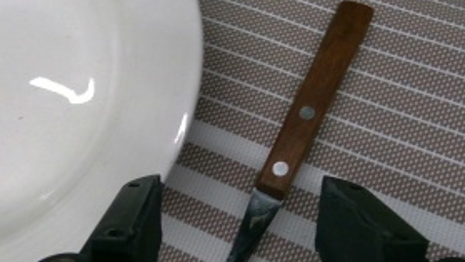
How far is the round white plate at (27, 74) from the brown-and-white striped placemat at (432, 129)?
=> 7.4in
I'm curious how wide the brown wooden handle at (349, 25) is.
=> 0.6in
